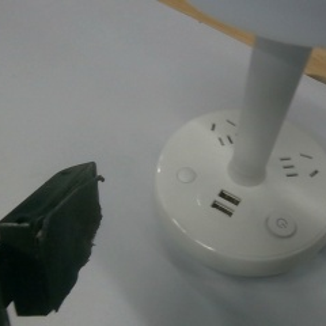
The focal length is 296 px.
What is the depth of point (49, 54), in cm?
31.0
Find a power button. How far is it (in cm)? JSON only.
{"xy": [281, 226], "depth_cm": 16.6}
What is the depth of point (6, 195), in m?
0.211
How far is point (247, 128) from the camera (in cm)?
15.0
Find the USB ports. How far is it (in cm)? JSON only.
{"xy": [224, 203], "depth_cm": 17.5}
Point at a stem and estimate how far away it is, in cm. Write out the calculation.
Pixel: (265, 102)
Endpoints: (243, 104), (284, 119)
Size in pixels = sqrt((284 - 243)**2 + (119 - 104)**2) = 44 px
Real size ~ 2.1 cm
Depth = focal length * real size / size in pixels = 296 * 2.1 / 44 = 14.1 cm
